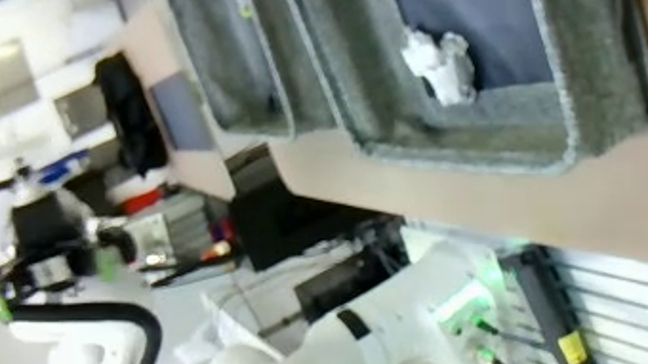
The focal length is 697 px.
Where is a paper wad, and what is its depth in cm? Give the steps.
Pixel: (439, 63)
Opposite edges: (439, 40), (439, 102)
Span in the image = 102 - 40 = 62 px
True span ~ 5.0 cm
Distance = focal length * true span / span in the image = 697 * 5.0 / 62 = 56.2 cm
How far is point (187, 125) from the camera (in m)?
2.014
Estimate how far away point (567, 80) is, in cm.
34.8
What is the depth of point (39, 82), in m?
4.829
